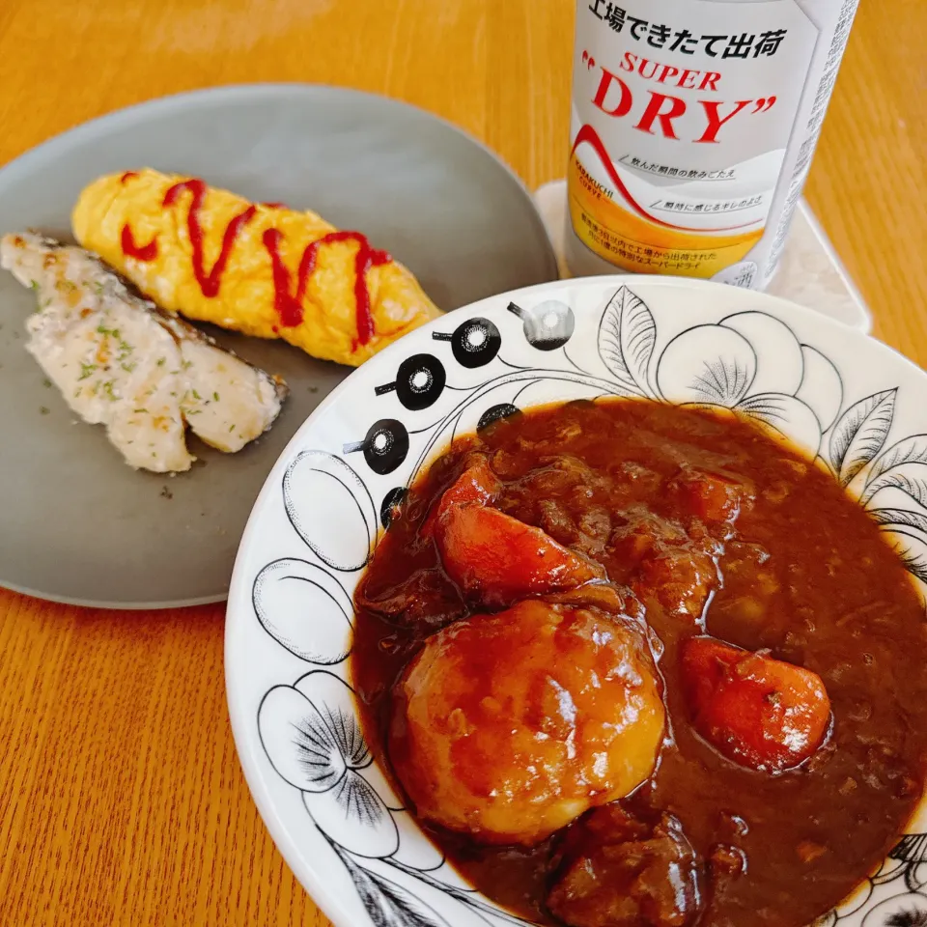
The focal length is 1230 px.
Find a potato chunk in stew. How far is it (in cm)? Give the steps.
Pixel: (525, 720)
Endpoints: (396, 771), (653, 670)
Span in the image = sqrt((653 - 396)^2 + (771 - 670)^2) = 276 px
True span: about 5.8 cm
Distance = focal length * true span / span in the image = 1230 * 5.8 / 276 = 25.8 cm
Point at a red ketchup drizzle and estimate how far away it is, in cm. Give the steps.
Pixel: (272, 244)
Endpoints: (126, 225), (369, 293)
Span in the image = sqrt((369 - 126)^2 + (293 - 225)^2) = 252 px
True span: about 8.1 cm
Distance = focal length * true span / span in the image = 1230 * 8.1 / 252 = 39.5 cm
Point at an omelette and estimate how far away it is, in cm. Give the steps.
Pixel: (251, 265)
Endpoints: (74, 207), (422, 323)
Span in the image = sqrt((422 - 74)^2 + (323 - 207)^2) = 367 px
True span: about 11.8 cm
Distance = focal length * true span / span in the image = 1230 * 11.8 / 367 = 39.5 cm
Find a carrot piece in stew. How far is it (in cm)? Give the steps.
Pixel: (505, 557)
Endpoints: (435, 536), (603, 578)
Span in the image = sqrt((603 - 435)^2 + (578 - 536)^2) = 173 px
True span: about 4.0 cm
Distance = focal length * true span / span in the image = 1230 * 4.0 / 173 = 28.4 cm
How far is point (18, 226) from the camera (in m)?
0.416
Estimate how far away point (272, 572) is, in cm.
27.6
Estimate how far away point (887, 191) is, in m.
0.412
